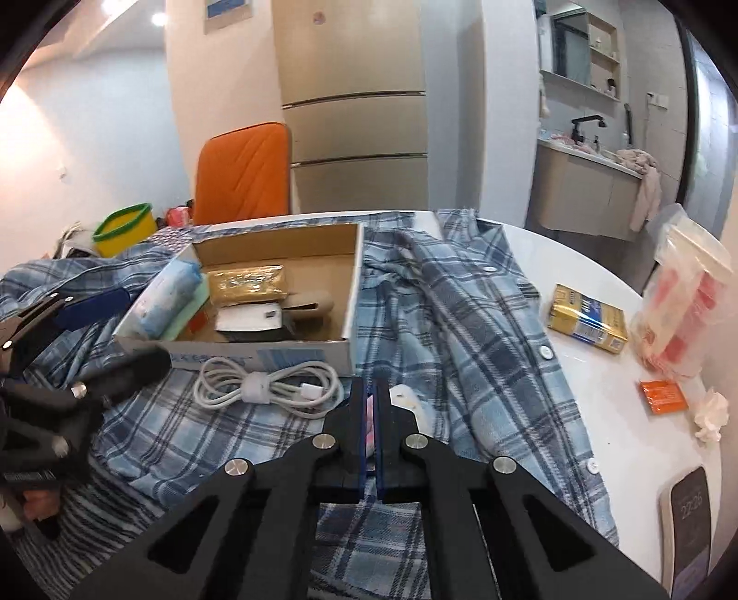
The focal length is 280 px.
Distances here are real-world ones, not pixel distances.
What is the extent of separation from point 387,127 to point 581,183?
2.996ft

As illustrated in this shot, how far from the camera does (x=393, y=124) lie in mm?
848

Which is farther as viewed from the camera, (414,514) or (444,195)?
(444,195)

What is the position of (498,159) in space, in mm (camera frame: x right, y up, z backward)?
(531, 622, -948)

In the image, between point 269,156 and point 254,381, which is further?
point 269,156

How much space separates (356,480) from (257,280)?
0.457 ft

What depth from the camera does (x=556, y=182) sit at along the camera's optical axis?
965 mm

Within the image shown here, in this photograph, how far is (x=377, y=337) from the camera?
0.769ft

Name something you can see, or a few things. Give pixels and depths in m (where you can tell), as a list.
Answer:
- blue plaid shirt (461, 323): 0.201 m
- red-and-white bag (682, 300)
- orange chair (244, 170): 0.500 m
- coiled white cable (267, 383)
- open cardboard box (276, 244): 0.329 m
- orange packet (662, 394)

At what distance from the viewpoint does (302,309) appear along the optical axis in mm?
201

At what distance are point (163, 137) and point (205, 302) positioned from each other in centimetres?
335.8

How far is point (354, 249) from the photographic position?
1.085ft

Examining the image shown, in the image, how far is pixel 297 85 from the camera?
2.460ft

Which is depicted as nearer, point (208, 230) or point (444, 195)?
point (208, 230)

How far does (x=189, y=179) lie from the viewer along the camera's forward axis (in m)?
1.446

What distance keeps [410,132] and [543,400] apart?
1.003 metres

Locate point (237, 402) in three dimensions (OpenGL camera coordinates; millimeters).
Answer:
(-100, -69, -191)

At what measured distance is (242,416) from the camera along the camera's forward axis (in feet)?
0.598
